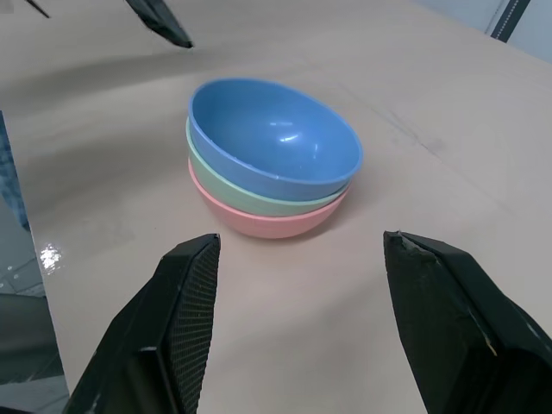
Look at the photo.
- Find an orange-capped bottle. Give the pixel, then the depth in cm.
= orange-capped bottle not visible
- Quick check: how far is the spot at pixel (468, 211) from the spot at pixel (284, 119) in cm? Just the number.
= 21.1
